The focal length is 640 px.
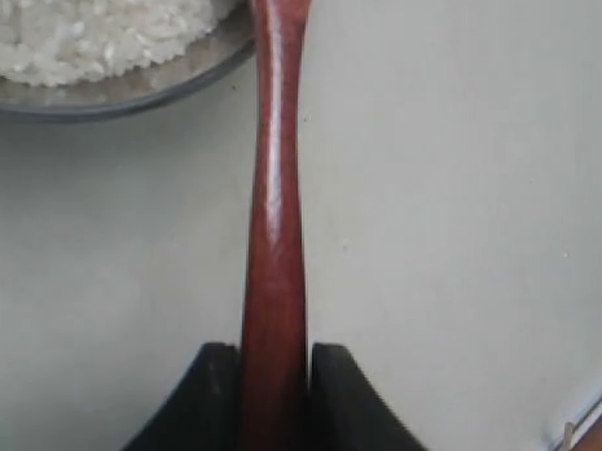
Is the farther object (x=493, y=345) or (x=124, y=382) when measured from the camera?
(x=493, y=345)

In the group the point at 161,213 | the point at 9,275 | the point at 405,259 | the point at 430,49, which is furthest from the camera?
the point at 405,259

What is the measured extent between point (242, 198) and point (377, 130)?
7.3 centimetres

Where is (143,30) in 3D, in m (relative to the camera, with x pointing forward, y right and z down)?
(0.143, -0.036, -0.044)

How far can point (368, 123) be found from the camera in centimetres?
27.9

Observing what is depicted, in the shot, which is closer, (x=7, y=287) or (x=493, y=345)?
(x=7, y=287)

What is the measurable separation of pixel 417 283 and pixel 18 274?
21.7 cm

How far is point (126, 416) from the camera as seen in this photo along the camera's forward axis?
25.9 cm

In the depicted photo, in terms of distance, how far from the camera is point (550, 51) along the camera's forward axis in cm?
34.5

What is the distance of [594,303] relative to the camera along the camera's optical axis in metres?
0.529

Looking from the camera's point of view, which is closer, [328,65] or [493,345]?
[328,65]

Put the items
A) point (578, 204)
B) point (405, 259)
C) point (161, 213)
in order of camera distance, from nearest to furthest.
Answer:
point (161, 213) → point (405, 259) → point (578, 204)

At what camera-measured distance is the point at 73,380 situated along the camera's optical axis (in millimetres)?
235

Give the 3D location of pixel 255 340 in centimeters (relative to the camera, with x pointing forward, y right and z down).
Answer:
(10.8, -0.8, 1.9)

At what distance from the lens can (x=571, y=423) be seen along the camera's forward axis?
1.769 feet

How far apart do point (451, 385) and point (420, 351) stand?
0.199ft

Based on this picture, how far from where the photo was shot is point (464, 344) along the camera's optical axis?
0.418 meters

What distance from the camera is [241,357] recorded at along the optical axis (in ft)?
0.357

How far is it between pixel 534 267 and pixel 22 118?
37.8cm

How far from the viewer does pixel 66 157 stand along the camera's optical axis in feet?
0.653

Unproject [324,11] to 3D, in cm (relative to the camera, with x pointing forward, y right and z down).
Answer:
(24.1, 0.9, -8.1)

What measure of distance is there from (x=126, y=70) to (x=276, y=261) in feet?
0.216

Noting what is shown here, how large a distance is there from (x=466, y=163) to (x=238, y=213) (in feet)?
0.470
